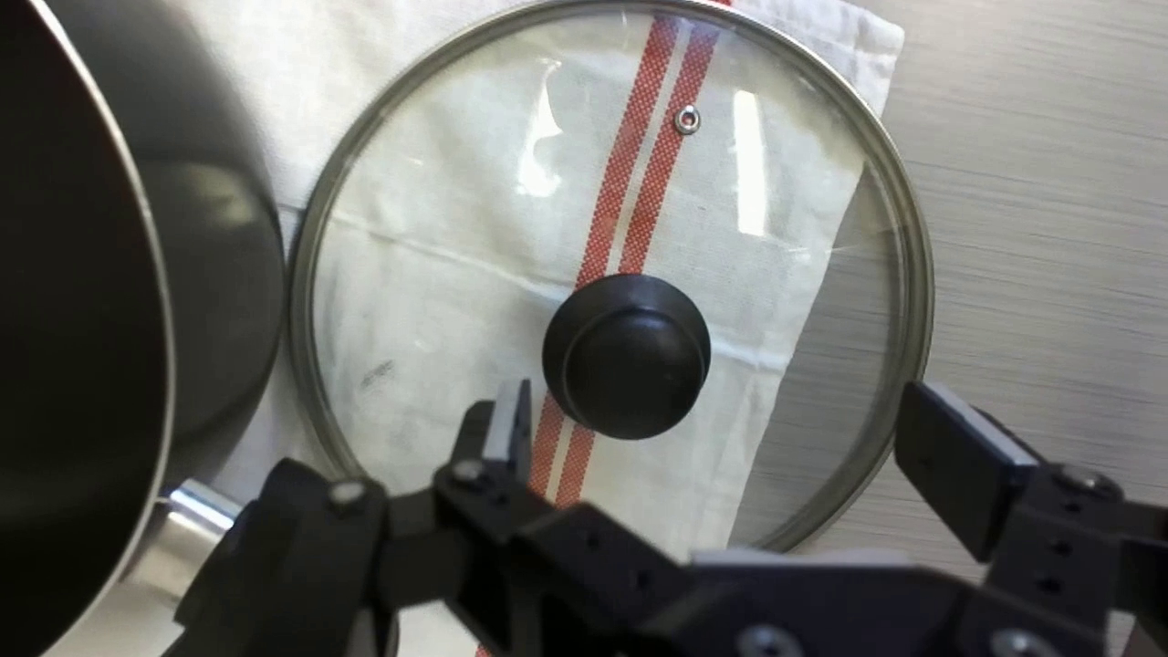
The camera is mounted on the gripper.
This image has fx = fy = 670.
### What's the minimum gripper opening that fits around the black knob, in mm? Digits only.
58

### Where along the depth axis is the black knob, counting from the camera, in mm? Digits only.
228

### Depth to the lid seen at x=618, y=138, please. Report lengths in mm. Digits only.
256

